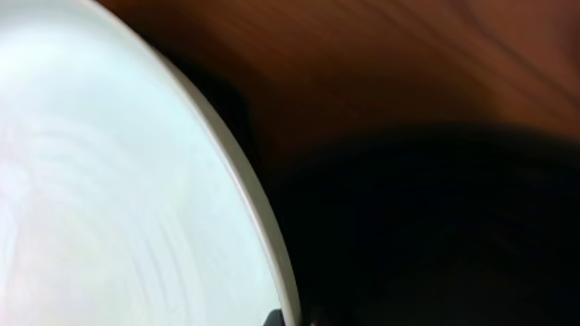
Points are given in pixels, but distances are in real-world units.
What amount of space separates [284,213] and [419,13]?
159 mm

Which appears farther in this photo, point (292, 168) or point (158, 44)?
point (158, 44)

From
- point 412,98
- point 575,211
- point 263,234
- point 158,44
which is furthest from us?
point 158,44

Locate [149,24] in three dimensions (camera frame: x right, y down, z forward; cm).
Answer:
(-10.6, -10.4, 32.2)

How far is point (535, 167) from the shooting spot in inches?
9.43

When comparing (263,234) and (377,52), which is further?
(377,52)

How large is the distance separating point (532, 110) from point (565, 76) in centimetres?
2.9

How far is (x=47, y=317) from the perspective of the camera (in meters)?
0.12

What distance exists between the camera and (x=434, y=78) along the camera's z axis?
0.891ft

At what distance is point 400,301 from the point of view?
0.23 meters

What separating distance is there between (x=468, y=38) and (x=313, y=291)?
187mm

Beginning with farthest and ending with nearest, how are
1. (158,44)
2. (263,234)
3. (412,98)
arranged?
1. (158,44)
2. (412,98)
3. (263,234)

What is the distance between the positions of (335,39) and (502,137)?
4.86 inches

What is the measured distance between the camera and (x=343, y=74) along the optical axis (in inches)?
11.15

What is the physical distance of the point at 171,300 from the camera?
107 millimetres

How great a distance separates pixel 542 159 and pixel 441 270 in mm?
86

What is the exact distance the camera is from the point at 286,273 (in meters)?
0.09

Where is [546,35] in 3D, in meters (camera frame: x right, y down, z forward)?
(0.159, -0.078, 0.266)

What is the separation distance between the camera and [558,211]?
9.08 inches

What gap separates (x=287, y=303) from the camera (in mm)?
87

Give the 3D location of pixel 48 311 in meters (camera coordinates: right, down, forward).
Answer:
(-0.073, 0.045, 0.125)

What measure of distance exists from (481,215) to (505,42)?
113mm
